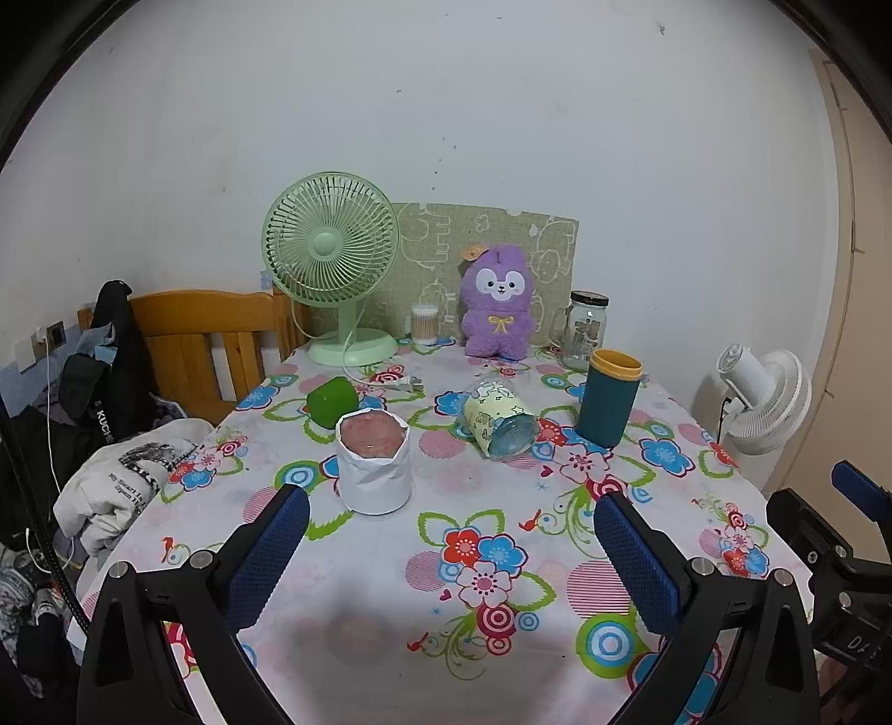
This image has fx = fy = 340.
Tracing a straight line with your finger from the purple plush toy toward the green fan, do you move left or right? left
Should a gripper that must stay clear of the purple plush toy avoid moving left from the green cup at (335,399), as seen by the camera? no
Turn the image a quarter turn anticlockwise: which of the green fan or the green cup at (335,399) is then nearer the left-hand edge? the green fan
